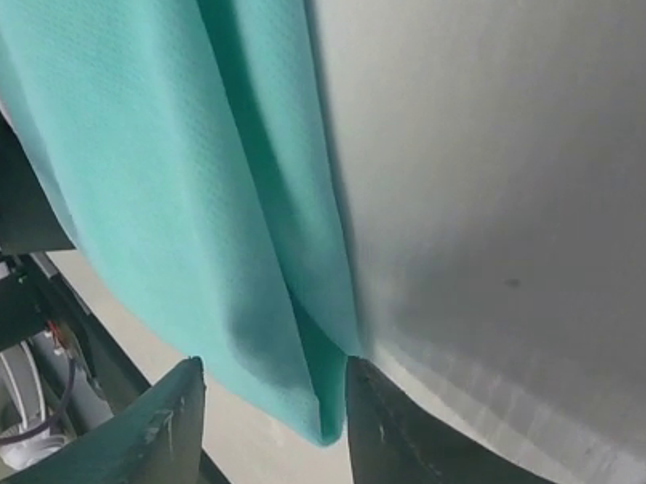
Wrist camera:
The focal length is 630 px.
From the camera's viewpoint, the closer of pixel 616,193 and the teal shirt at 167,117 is pixel 616,193.
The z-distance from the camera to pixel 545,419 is 12.4 cm.
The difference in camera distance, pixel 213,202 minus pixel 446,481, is 6.8 cm.
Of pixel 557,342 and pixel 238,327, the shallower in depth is pixel 557,342.
